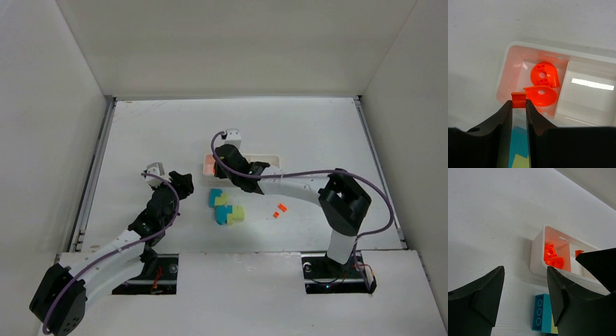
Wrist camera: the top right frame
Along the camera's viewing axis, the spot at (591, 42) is 0.235 m out.
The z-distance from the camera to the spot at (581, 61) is 0.192 m.
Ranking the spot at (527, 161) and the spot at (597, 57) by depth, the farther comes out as the spot at (527, 161).
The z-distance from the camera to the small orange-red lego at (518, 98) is 0.149 m.
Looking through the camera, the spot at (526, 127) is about 0.248 m away.
